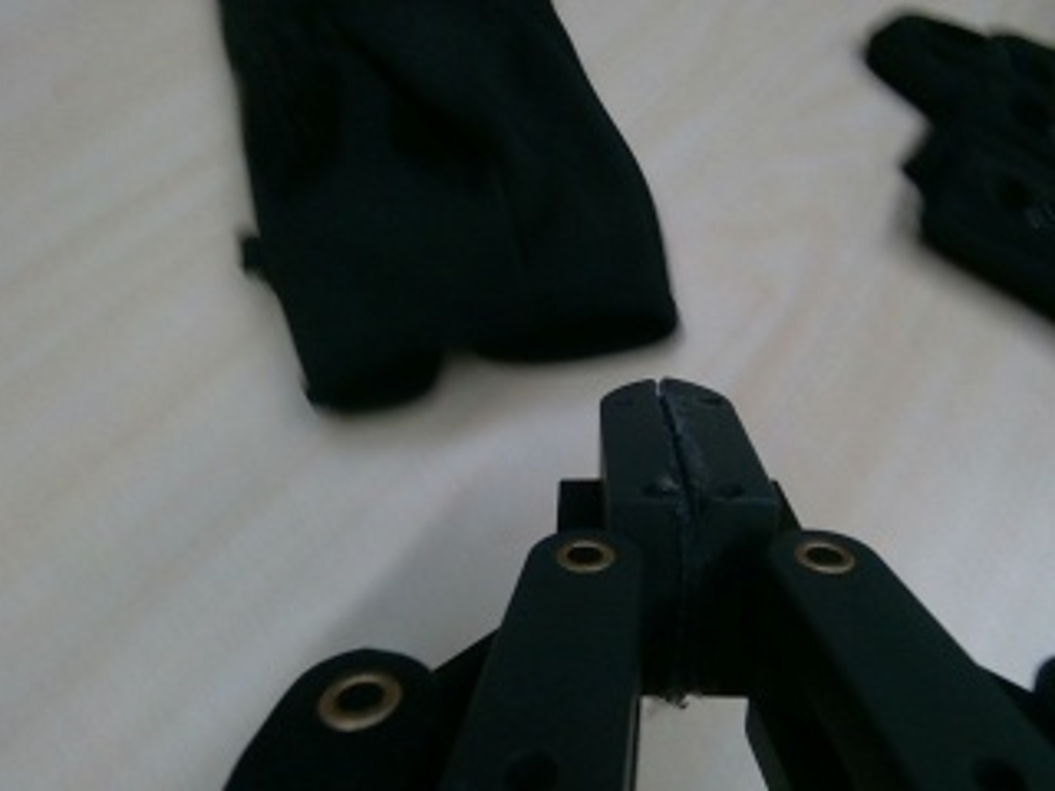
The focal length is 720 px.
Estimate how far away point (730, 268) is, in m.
0.184
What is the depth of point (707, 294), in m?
0.180
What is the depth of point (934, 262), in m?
0.190
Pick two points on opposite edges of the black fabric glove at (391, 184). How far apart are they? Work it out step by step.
Real span ≈ 9.0 cm
Edges: (258, 212), (617, 138)
Span in the image = sqrt((617 - 258)^2 + (212 - 138)^2) = 367 px
